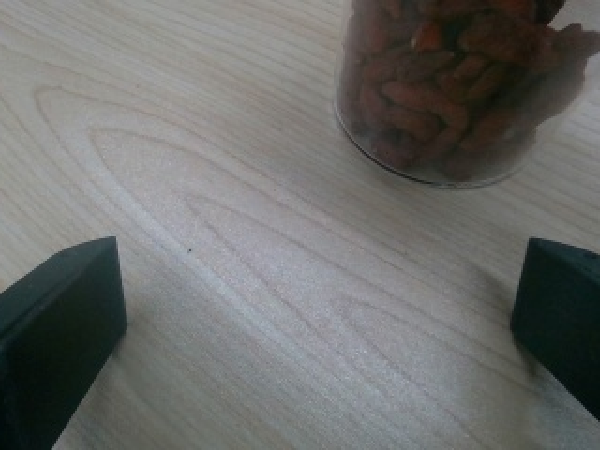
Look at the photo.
3D dist point (139, 59) to point (332, 113) = 6.5 centimeters
point (287, 396) z-depth = 8.4 centimeters
straight-line distance point (494, 353) to point (122, 209) = 9.4 centimeters
less depth (point (494, 353) vs point (332, 113)) = Point (494, 353)
line length point (287, 396) to point (175, 130) = 7.7 centimeters
